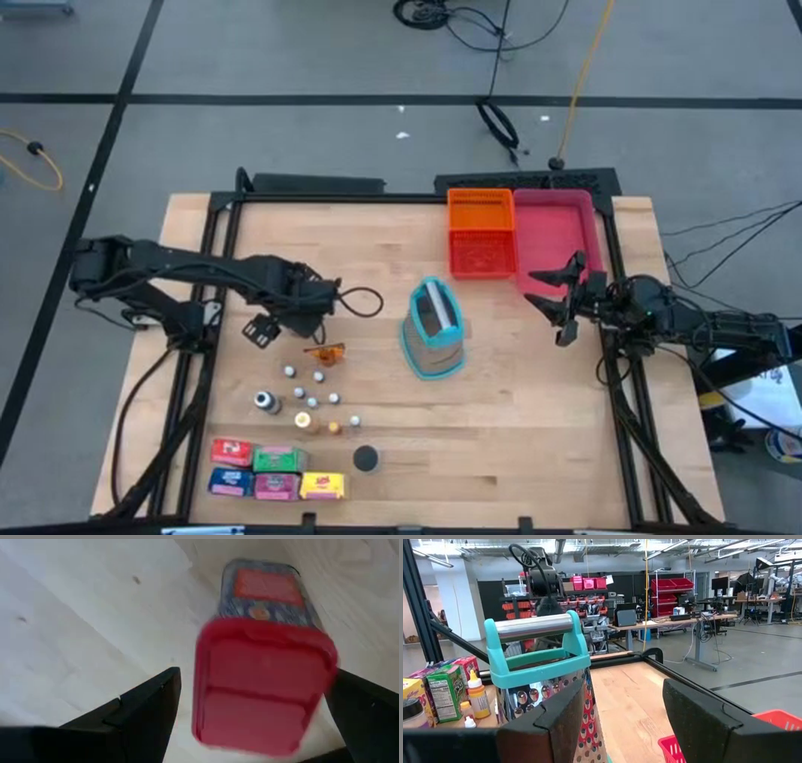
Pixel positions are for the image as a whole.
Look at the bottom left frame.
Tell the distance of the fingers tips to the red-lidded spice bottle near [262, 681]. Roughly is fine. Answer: The gap is 1 inch.
